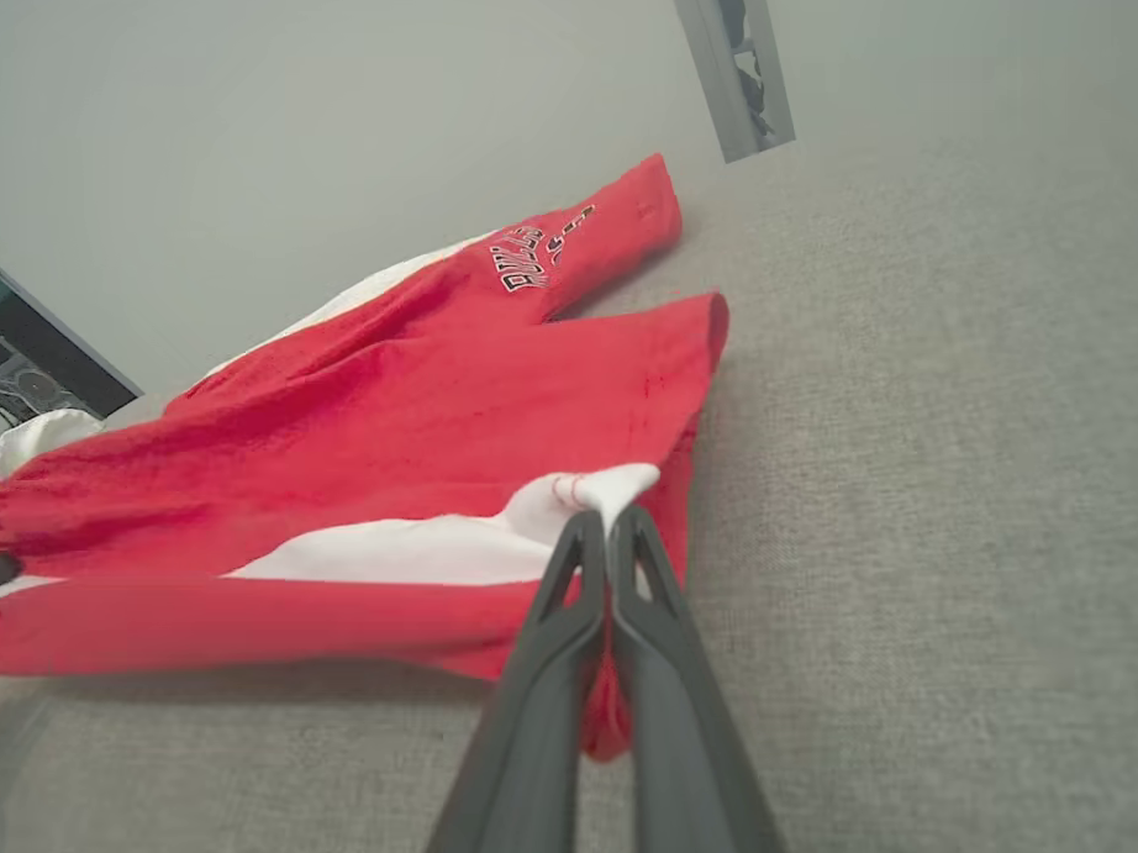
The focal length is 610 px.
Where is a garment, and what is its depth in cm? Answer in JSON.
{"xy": [307, 562], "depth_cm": 17.6}
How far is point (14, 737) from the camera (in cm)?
24.2
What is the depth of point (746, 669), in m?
0.13
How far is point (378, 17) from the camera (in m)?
0.56
